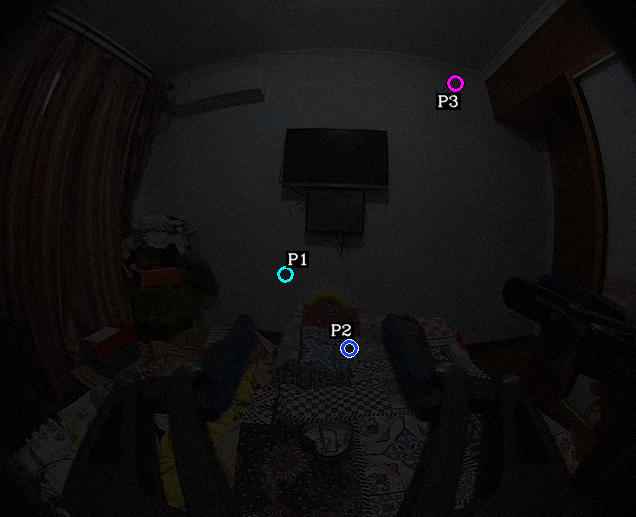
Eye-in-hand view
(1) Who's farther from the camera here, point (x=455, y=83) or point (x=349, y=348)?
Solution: Point (x=455, y=83).
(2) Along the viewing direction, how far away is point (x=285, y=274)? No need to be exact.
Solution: About 1.8 m.
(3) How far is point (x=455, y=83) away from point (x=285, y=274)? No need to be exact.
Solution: About 2.2 m.
